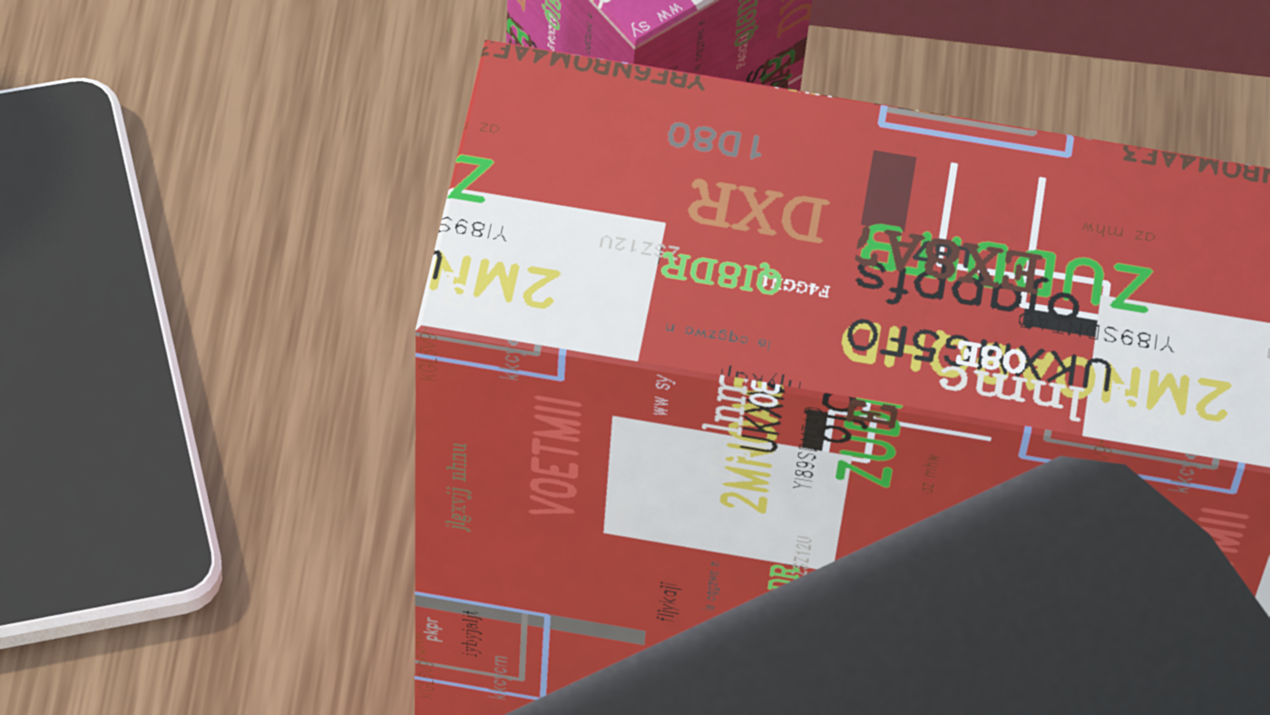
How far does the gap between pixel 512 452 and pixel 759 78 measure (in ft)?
0.404

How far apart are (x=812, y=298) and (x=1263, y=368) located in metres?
0.078

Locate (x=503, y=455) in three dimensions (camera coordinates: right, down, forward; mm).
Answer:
(-23, 17, 744)

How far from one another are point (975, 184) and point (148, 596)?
26.0 centimetres

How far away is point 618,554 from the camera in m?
0.766

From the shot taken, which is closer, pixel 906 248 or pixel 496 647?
pixel 906 248

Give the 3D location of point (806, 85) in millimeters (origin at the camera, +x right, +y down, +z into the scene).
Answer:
(41, -65, 1012)

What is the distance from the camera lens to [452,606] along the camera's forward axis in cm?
79.2

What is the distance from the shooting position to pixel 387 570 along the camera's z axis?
93.4cm

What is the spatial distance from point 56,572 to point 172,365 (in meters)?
0.059

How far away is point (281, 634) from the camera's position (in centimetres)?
92.4

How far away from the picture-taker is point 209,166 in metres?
0.991

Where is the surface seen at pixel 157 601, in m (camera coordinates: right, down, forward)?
(-0.104, 0.053, 0.918)

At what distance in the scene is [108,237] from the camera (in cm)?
96.9

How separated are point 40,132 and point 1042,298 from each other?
0.338m

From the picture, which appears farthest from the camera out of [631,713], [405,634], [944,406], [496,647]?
[405,634]

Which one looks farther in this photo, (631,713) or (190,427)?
(190,427)

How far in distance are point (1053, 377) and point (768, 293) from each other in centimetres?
5.1

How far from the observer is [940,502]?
73.2cm

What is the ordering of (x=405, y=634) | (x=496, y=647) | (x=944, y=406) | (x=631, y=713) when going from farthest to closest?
(x=405, y=634)
(x=496, y=647)
(x=944, y=406)
(x=631, y=713)

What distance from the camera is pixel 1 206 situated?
3.190 feet

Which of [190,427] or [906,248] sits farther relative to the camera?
[190,427]

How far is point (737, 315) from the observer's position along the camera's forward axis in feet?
2.357
